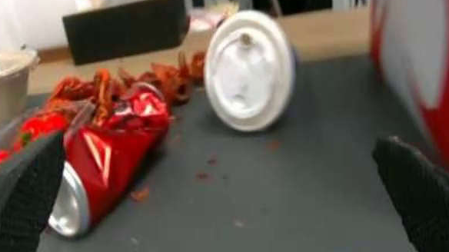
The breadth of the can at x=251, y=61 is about 9.0cm.
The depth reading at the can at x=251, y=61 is 36.3cm.
